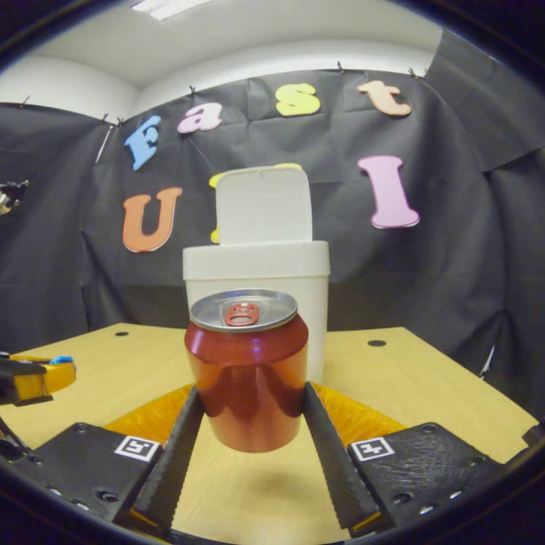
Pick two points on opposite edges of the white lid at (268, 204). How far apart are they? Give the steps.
Physical span ≈ 19.3 cm
Edges: (215, 207), (311, 202)
Span in pixels = sqrt((311 - 215)^2 + (207 - 202)^2) = 96 px
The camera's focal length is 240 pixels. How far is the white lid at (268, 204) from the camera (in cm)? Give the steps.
Depth = focal length * physical span / span in pixels = 240 * 19.3 / 96 = 48.2 cm
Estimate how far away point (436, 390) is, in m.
0.311
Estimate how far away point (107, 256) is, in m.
0.954
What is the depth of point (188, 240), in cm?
87.8
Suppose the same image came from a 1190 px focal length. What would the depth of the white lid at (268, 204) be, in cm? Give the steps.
Depth = focal length * physical span / span in pixels = 1190 * 19.3 / 96 = 239.2 cm
